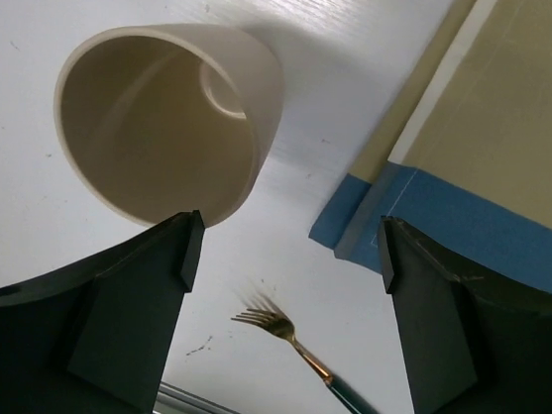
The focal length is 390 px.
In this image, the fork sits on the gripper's left.
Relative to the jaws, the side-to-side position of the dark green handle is 4.5 centimeters to the right.
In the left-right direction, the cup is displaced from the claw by 6.8 centimeters to the left.
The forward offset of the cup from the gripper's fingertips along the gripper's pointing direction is 8.1 centimeters.
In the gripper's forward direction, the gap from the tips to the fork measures 3.2 centimeters.
